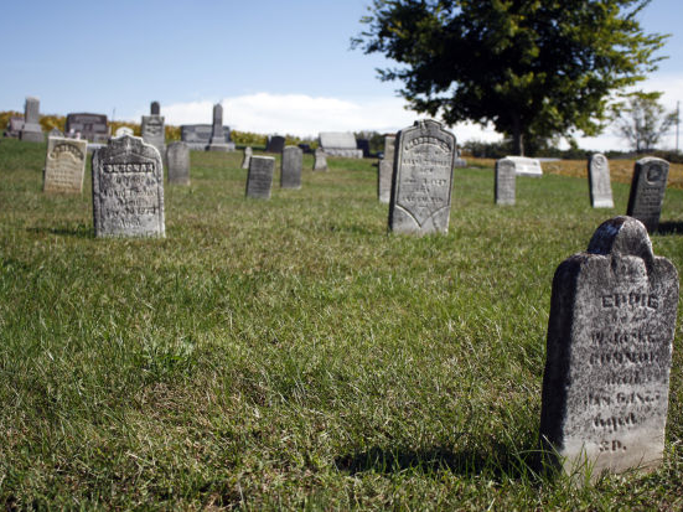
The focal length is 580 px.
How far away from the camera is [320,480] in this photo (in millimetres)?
2207

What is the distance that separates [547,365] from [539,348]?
1325 millimetres

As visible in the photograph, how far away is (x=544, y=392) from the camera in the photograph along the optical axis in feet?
7.26

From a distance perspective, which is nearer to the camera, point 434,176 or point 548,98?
point 434,176

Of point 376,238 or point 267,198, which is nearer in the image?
point 376,238

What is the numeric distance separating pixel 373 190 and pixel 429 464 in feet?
51.8

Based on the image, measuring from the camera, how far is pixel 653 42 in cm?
3237

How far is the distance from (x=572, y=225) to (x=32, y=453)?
9.28m

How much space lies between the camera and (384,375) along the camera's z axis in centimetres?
304

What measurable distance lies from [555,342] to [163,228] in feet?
19.4

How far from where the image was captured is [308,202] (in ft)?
41.1

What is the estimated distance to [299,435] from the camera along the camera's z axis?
8.10ft

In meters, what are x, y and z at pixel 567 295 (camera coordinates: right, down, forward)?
(0.81, 0.14, 2.08)

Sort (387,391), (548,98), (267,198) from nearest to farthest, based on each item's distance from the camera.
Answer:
(387,391) → (267,198) → (548,98)

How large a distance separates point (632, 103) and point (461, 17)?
50.5 metres

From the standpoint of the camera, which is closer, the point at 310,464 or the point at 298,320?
the point at 310,464

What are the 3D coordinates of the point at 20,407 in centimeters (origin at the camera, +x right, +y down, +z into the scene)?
(-146, 69, 264)

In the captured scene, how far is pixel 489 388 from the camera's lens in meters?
3.01

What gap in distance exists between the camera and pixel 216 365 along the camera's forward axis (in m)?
3.16

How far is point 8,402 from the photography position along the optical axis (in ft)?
8.78

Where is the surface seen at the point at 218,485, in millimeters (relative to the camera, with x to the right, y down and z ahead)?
(-460, 859, 2176)

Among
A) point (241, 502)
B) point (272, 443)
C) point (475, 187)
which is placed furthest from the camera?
point (475, 187)

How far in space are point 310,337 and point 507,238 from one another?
16.7ft
